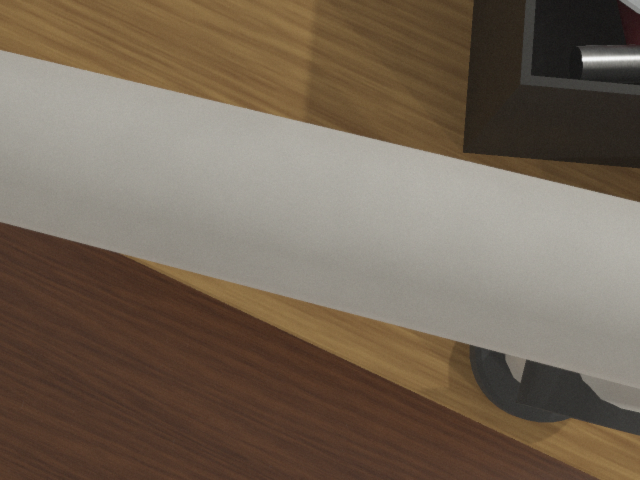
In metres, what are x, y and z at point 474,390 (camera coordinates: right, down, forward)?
(0.121, 0.118, 0.842)

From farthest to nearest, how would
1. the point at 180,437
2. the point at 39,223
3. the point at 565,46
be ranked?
the point at 180,437 → the point at 565,46 → the point at 39,223

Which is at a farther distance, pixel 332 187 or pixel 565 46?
pixel 565 46

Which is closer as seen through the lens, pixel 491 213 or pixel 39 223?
pixel 491 213

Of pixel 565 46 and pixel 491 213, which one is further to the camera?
pixel 565 46

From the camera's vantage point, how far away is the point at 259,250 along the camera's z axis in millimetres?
359

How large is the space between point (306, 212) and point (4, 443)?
1310 millimetres

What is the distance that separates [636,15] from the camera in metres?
0.771

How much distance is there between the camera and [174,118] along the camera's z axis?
1.202 ft

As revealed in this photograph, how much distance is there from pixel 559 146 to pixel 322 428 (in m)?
0.845

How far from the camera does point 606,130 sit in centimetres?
74.2

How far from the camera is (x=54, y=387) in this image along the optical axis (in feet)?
5.105

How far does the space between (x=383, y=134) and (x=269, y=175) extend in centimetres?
51.5

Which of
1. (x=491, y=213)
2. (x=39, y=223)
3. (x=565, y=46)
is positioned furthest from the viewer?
(x=565, y=46)

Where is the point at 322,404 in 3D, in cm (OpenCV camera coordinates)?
(0.4, 23.9, 156.3)

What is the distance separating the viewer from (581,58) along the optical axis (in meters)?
0.750

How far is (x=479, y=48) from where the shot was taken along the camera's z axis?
0.820m

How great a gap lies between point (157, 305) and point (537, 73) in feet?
2.785

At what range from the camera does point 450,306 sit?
35.2 cm

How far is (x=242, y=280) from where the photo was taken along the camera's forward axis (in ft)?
1.237

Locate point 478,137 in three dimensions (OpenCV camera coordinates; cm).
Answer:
(11.8, -7.6, 80.0)

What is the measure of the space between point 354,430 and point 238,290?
76.1 cm

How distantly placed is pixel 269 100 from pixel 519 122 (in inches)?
8.57
